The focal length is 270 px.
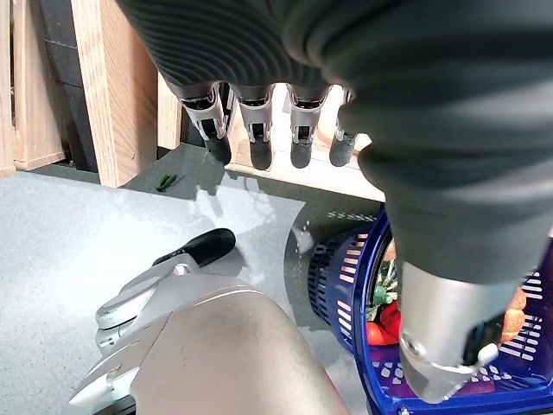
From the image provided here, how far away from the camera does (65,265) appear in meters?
0.599

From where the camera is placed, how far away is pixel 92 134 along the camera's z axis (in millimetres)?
234

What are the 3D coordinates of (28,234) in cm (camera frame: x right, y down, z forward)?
(-54.6, 2.2, 58.2)

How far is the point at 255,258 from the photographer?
692mm

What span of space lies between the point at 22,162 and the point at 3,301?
589 millimetres

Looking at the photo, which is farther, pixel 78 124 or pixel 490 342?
pixel 78 124

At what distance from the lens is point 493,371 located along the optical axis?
0.488m

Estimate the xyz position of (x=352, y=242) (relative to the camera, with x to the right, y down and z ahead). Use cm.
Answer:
(11.8, 3.0, 45.2)

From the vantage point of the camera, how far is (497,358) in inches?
20.38

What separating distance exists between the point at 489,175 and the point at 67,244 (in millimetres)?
754

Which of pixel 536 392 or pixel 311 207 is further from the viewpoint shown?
pixel 311 207

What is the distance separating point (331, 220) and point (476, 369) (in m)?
0.676

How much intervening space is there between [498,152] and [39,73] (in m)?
0.288

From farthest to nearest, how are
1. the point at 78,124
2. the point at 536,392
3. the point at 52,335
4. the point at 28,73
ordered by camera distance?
the point at 52,335
the point at 536,392
the point at 78,124
the point at 28,73

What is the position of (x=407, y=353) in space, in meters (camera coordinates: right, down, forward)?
(0.038, 0.039, 0.082)

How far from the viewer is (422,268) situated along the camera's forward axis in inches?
2.66

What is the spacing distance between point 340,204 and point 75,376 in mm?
752

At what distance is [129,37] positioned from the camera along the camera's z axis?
208mm

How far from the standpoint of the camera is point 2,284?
571 millimetres

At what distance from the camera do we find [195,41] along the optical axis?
65 millimetres

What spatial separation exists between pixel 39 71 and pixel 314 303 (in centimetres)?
54.8

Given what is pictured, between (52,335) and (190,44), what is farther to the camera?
(52,335)

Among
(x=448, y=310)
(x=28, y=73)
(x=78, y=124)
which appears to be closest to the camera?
(x=448, y=310)
